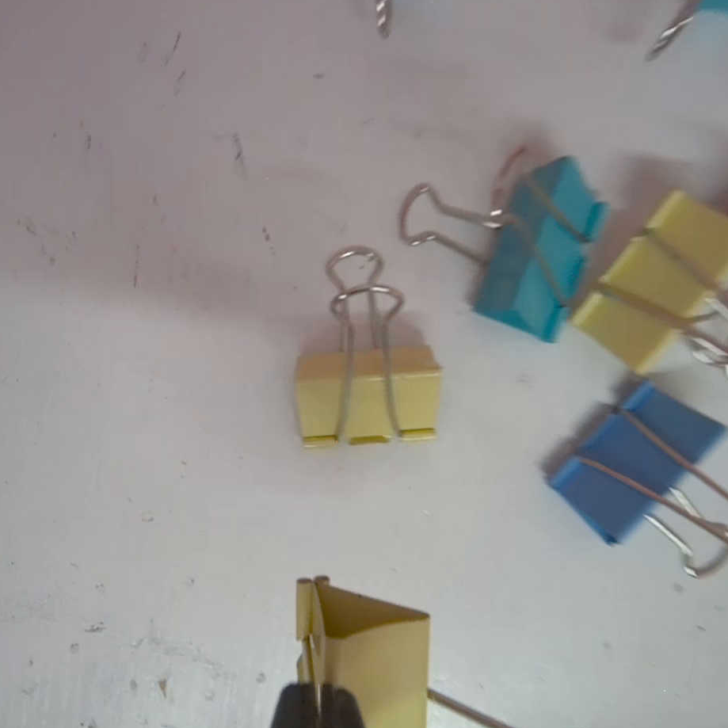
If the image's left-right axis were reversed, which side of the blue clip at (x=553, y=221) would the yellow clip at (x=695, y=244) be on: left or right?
Left
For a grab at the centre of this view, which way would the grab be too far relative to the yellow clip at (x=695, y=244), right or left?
Left
